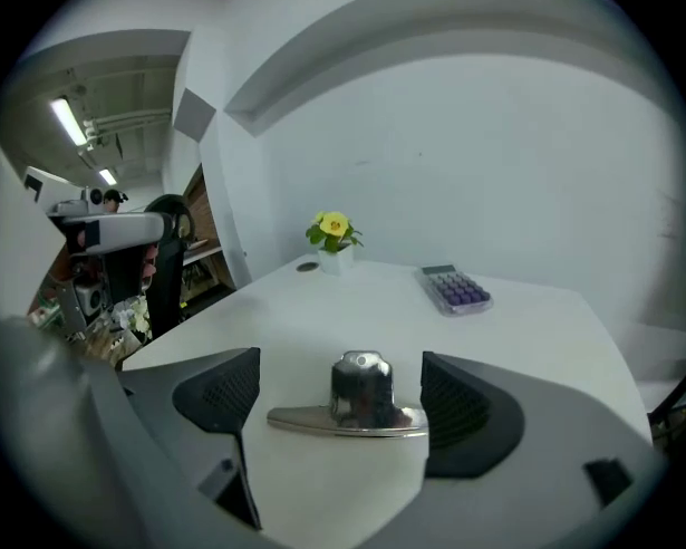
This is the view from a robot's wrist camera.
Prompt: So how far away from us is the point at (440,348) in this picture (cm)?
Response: 19.4 centimeters

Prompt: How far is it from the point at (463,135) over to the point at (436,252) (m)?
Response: 0.323 meters

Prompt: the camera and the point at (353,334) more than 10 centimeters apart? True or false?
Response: True

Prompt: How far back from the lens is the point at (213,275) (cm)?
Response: 215.2 centimeters

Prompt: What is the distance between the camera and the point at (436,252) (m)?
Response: 0.456 meters

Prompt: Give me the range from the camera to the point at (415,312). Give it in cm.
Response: 26.4 centimeters

